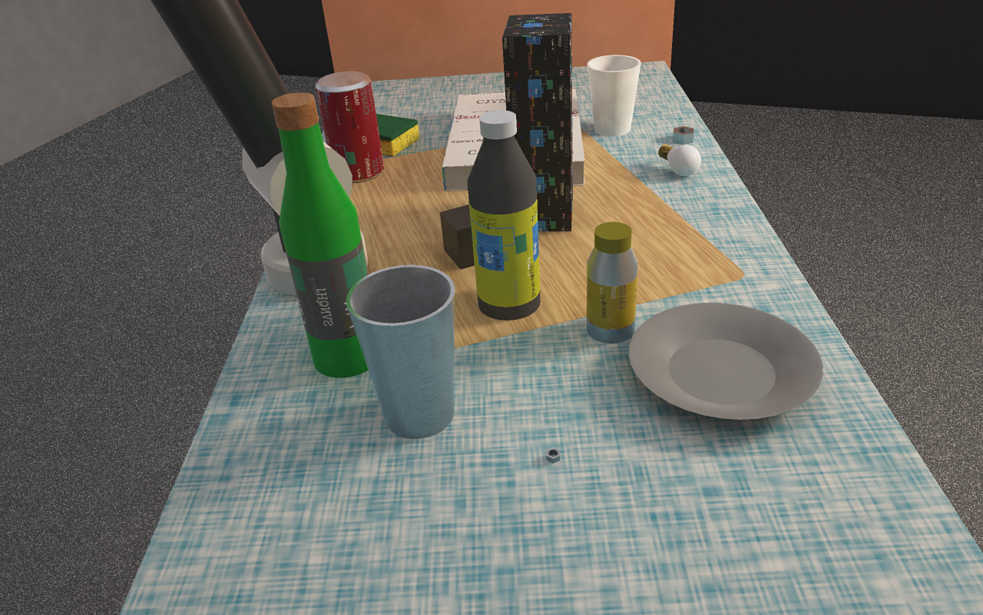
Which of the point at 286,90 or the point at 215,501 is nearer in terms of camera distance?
the point at 215,501

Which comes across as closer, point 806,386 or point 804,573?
point 804,573

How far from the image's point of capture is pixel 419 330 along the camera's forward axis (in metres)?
0.527

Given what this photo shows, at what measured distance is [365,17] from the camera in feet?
4.080

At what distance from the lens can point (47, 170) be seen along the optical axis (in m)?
3.081

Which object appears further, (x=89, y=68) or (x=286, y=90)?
(x=89, y=68)

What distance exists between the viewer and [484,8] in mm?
1239

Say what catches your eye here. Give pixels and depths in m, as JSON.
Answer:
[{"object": "cup", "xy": [408, 347], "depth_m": 0.534}, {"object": "plate", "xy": [726, 360], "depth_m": 0.640}]

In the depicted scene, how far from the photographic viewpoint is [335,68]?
1.289 meters

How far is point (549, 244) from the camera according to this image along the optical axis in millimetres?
822

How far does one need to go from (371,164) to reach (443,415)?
1.544 ft

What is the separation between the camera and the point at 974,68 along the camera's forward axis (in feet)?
9.225

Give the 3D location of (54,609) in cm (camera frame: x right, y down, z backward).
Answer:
(-78.3, 54.1, -140.2)

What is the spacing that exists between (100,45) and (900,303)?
133.49 inches

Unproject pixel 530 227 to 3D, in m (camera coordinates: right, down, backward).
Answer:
(0.033, -0.068, -0.671)

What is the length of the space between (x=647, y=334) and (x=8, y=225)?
2.736m

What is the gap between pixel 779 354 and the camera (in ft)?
2.087

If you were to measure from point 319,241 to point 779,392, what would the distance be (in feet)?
1.208
